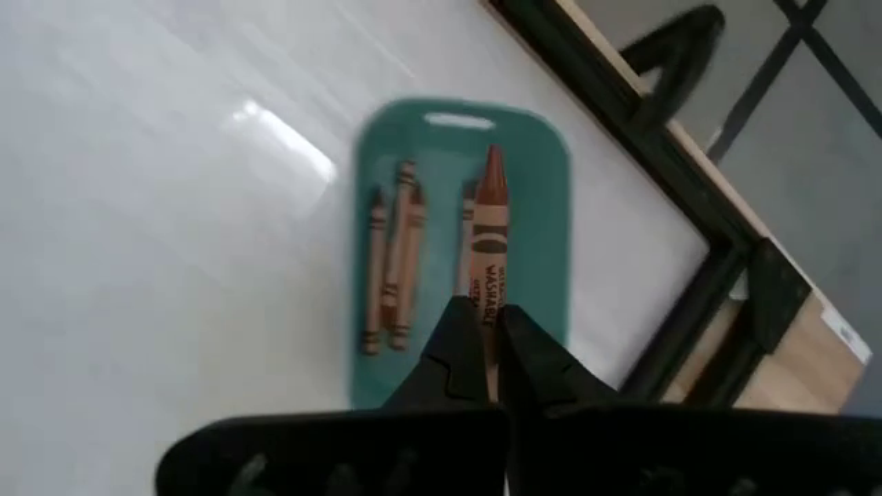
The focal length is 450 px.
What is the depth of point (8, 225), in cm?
20.2
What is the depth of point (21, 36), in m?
0.21
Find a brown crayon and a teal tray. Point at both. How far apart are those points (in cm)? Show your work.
Brown crayon: at (418, 200), depth ≈ 24.2 cm
Teal tray: at (438, 132), depth ≈ 23.6 cm
Difference across the image ≈ 3.7 cm
Depth difference = 24.2 − 23.6 = 0.6 cm
Straight-line distance = √(difference across the image² + depth difference²) = √(3.7² + 0.6²) = 3.7 cm
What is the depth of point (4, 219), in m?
0.20
